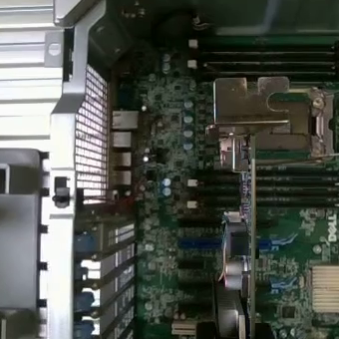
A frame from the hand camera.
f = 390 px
Operator: Is the surface at <186, 15> nearer to the point the photo was taken from than the surface at <108, 274>? (Y/N)
Robot: N
Operator: Say the depth of the processor socket at pixel <293, 141>. (in millimetres) Digits only.
Robot: 376
Operator: What's the depth to the surface at <277, 244>? (in millimetres) Digits only.
Robot: 373
